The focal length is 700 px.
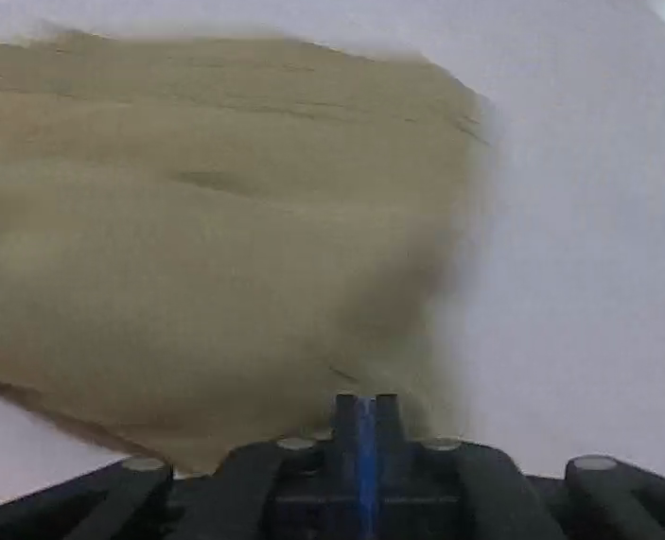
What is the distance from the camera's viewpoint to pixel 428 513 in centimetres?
9.1

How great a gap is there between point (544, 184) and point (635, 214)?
5.0cm

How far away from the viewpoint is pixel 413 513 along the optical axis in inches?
3.59

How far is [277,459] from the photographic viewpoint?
3.77 inches

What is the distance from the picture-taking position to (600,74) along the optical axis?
428 millimetres

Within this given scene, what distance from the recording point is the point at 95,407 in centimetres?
19.5

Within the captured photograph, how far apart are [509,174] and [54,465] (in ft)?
0.813

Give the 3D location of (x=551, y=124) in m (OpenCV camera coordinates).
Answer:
(0.123, -0.081, 0.375)

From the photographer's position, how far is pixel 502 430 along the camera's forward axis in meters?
0.236

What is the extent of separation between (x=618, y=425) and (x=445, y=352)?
71mm

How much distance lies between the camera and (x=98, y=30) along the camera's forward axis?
38.6 centimetres

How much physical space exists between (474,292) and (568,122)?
157 mm

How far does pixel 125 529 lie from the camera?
7.4 cm

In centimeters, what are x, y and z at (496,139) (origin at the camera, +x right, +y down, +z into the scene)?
(8.6, -6.8, 35.8)

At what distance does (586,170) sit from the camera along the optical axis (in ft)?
1.145

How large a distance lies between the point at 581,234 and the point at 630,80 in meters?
0.180

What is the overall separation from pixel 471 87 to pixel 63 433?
294 mm

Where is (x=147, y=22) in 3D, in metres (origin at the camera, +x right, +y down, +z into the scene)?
(-0.114, -0.149, 0.398)
